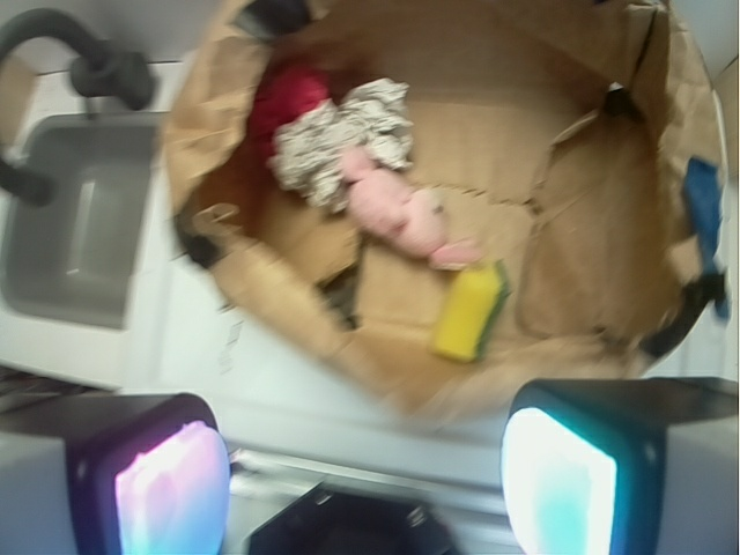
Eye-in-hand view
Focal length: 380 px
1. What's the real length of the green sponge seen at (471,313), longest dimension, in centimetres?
5.9 centimetres
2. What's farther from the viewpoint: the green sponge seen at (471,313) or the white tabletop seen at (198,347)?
the white tabletop
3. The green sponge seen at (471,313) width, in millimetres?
28 millimetres
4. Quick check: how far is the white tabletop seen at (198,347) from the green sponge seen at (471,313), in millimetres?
191 millimetres
